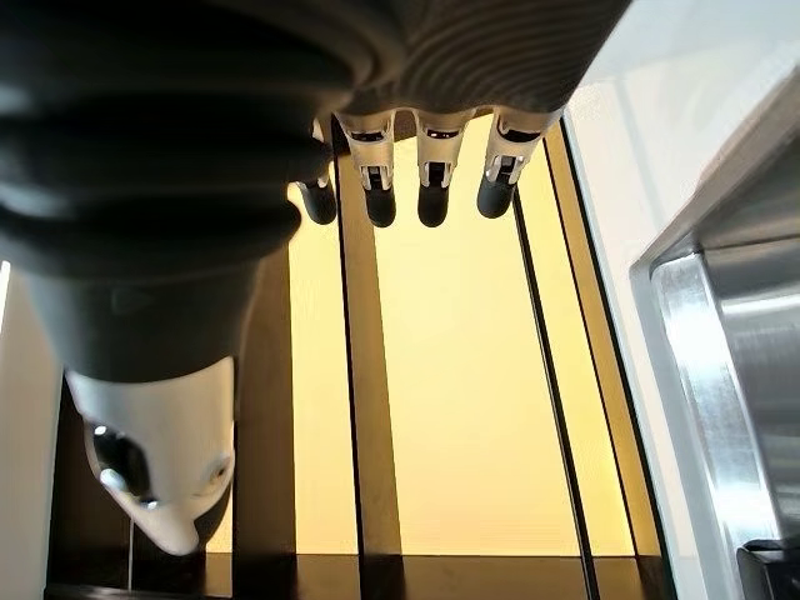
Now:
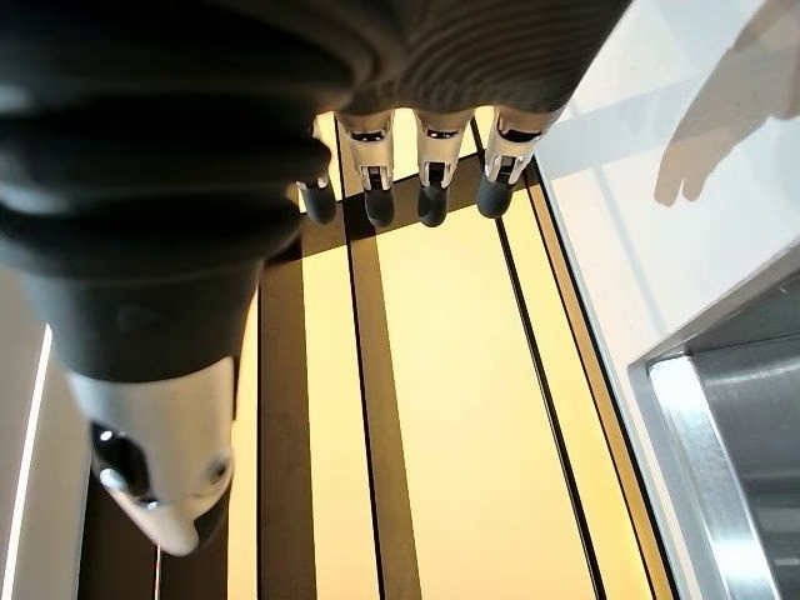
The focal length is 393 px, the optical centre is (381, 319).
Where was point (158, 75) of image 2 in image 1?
on the gripper
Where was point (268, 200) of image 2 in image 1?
on the gripper
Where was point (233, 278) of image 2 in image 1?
on the gripper
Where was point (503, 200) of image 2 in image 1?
on the gripper
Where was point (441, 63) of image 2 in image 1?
on the gripper
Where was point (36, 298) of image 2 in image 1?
on the gripper
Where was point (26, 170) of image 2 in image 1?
on the gripper
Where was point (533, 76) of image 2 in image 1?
on the gripper
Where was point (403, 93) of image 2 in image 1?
on the gripper
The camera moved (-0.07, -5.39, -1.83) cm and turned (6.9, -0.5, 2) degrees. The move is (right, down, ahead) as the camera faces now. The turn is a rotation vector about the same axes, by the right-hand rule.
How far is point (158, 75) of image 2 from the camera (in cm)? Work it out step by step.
Same point in image 1: it moves with the camera, so can't triangulate
Depth by eye ≈ 4.7 cm
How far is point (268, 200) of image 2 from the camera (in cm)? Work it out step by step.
Same point in image 1: it moves with the camera, so can't triangulate
Depth by eye ≈ 6.5 cm
